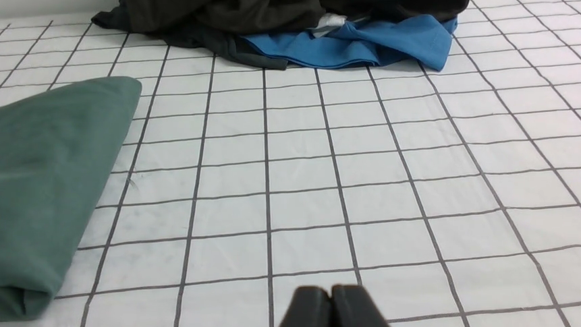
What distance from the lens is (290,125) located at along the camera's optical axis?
49.1 cm

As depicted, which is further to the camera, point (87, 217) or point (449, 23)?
point (449, 23)

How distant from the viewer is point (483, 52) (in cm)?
60.5

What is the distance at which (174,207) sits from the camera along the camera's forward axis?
0.404 metres

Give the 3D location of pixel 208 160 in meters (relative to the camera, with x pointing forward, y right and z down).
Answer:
(0.450, -0.060, -0.002)

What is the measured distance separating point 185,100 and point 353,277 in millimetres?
262

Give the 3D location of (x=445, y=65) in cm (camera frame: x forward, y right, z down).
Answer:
(57.9, 14.7, -9.4)

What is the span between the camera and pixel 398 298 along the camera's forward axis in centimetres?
32.4

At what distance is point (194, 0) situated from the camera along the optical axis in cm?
61.1

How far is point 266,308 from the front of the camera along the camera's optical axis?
0.323m

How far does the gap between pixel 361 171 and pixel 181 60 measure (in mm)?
263

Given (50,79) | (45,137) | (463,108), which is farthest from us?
(50,79)

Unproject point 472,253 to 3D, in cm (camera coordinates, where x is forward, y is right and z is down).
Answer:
(35.2, 10.6, 5.2)

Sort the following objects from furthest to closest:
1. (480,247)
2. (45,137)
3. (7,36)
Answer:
(7,36), (45,137), (480,247)

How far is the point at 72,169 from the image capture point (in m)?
0.400

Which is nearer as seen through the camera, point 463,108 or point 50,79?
point 463,108

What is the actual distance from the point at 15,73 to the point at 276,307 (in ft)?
1.335

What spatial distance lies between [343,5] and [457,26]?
0.437 ft

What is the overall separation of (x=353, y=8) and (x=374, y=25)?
0.111 ft

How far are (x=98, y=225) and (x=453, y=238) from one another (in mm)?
222

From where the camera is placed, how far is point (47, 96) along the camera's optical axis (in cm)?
47.3

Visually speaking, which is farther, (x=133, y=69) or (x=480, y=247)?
(x=133, y=69)

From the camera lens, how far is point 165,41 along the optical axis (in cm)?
65.0
